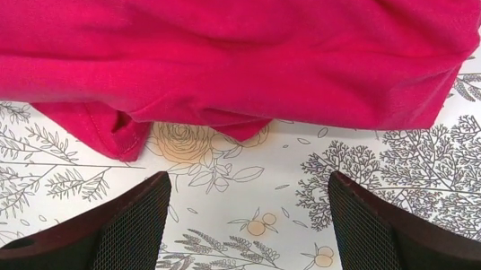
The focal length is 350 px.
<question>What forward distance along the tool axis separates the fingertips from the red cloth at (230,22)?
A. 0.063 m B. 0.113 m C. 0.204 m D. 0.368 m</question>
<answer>A.</answer>
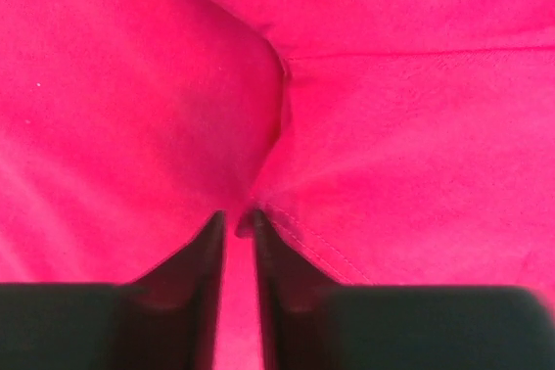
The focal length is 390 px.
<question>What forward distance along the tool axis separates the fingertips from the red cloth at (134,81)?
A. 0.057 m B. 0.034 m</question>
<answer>B.</answer>
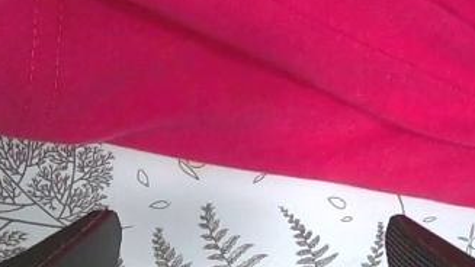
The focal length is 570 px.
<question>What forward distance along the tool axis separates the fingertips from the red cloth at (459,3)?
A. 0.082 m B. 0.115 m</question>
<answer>A.</answer>
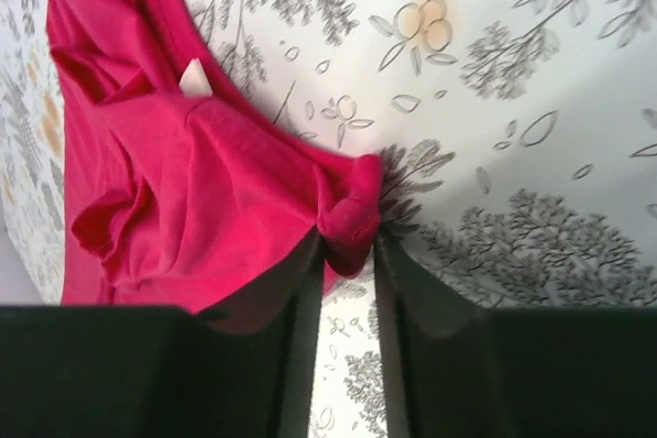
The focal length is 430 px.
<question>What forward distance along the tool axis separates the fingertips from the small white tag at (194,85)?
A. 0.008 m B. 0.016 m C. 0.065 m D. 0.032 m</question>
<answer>C.</answer>
